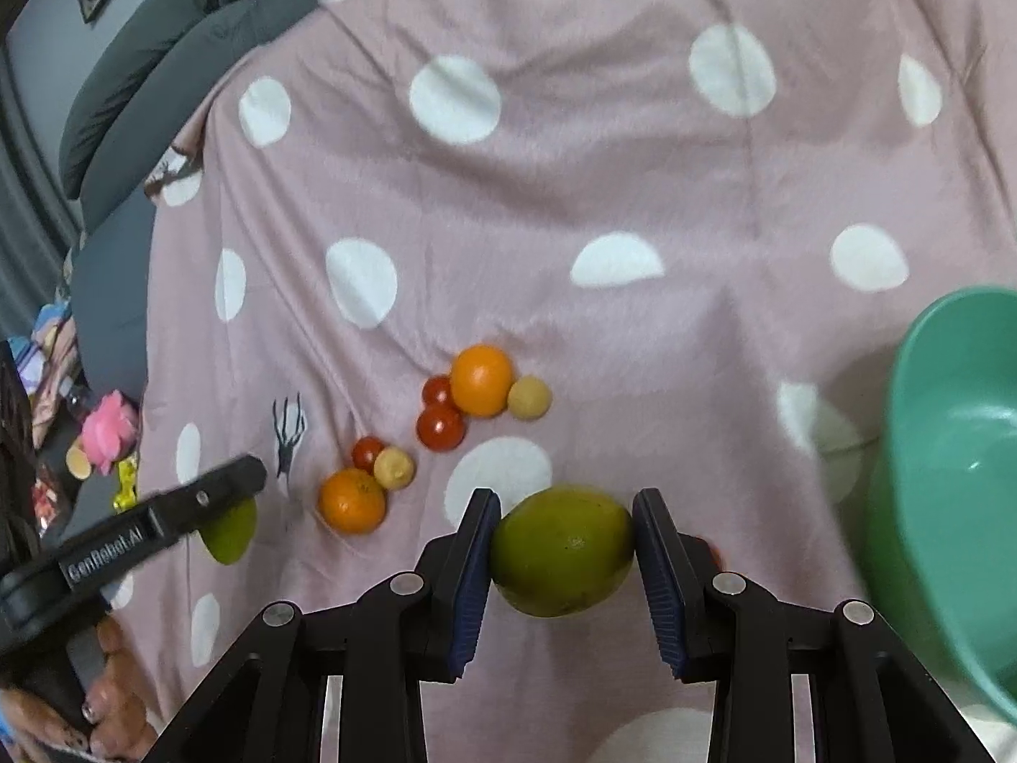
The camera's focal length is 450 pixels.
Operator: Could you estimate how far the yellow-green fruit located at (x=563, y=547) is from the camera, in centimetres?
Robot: 9.8 cm
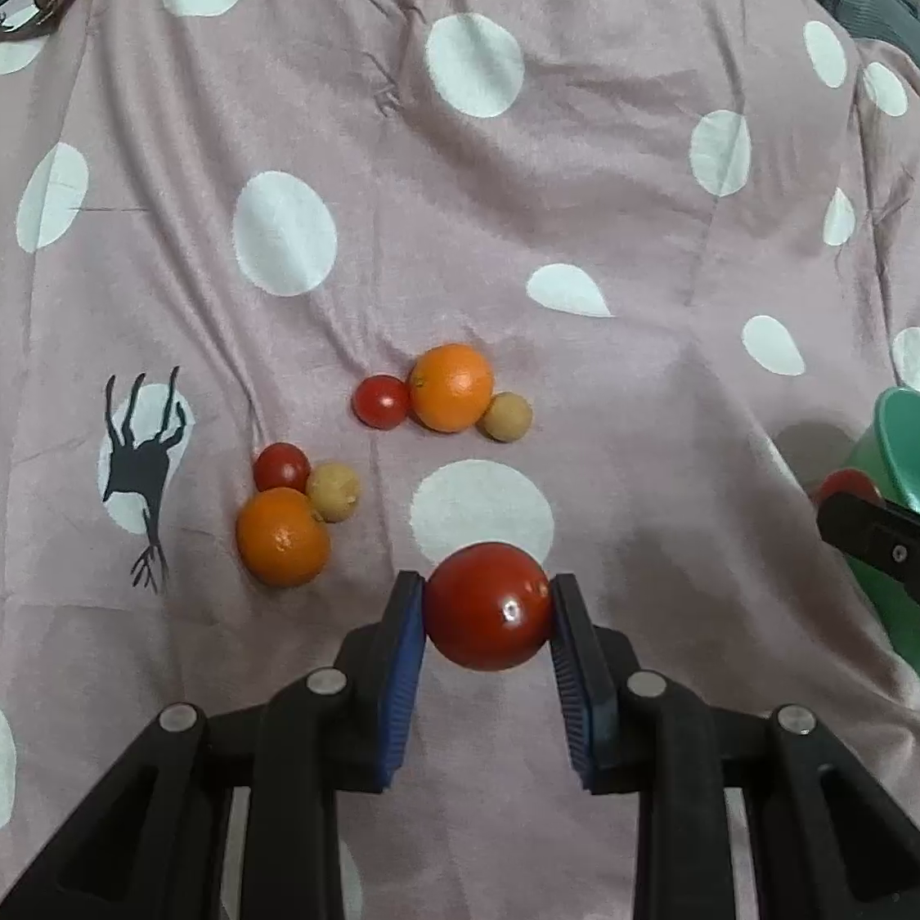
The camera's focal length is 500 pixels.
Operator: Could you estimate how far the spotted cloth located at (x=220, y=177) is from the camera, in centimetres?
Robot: 21.1 cm
